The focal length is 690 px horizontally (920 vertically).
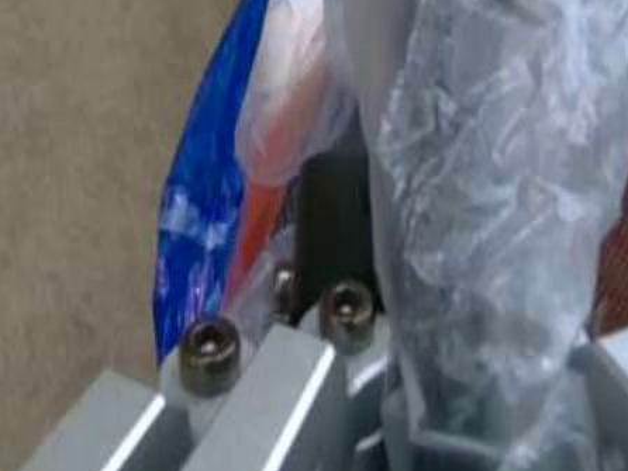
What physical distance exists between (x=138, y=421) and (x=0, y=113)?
361 mm

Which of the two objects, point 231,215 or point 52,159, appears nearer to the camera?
point 231,215

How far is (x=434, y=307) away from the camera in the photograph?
0.093m

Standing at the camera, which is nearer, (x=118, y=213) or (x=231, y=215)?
(x=231, y=215)

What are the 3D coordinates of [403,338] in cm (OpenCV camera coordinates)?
(1.2, 1.0, 9.5)

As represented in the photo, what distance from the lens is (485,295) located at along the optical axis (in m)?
0.092

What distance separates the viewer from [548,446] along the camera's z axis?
0.089m

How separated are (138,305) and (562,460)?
0.342 meters

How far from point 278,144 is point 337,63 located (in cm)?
2.6

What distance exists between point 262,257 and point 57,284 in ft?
0.941

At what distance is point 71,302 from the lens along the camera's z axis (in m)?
0.393

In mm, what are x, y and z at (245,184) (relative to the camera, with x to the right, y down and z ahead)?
(-14, -8, 148)

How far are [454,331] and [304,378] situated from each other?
0.069 feet

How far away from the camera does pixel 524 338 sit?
9.1cm

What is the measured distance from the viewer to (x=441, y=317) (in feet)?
0.305

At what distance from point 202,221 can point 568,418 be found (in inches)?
3.53

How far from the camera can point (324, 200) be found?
0.118 meters

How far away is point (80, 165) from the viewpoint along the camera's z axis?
0.409 meters

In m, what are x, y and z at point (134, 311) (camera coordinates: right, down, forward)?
(-0.102, 0.032, 0.403)

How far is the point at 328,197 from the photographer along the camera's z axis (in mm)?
118
